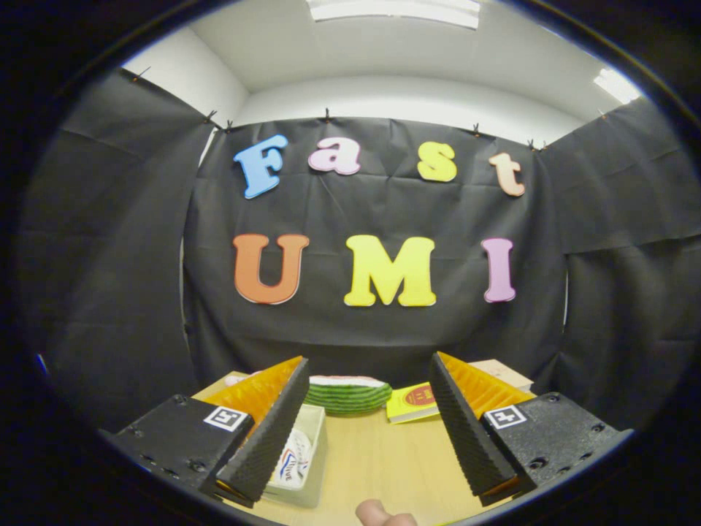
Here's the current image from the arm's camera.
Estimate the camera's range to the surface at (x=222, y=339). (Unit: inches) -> 33.2 inches
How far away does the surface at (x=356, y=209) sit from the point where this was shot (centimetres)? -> 92.8 centimetres
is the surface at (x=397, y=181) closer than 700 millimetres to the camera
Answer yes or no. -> No
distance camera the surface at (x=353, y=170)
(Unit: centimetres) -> 95.9 centimetres
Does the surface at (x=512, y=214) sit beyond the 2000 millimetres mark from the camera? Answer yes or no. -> No
